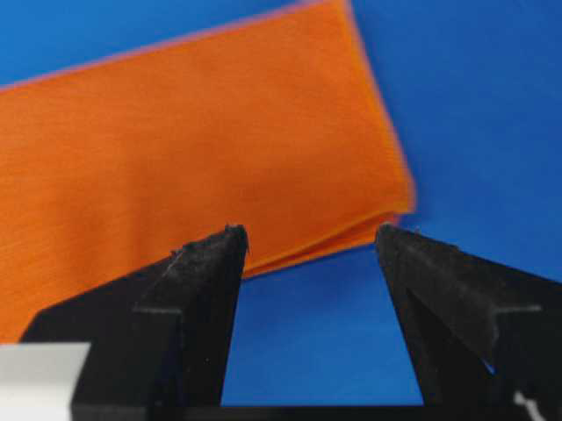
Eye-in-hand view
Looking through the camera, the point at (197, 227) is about 29.7cm away.
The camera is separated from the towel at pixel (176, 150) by 31.5cm.
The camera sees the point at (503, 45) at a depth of 34.0cm.
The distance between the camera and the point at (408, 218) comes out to 30.1cm.
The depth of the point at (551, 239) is 29.3cm.
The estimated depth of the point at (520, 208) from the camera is 30.0cm.
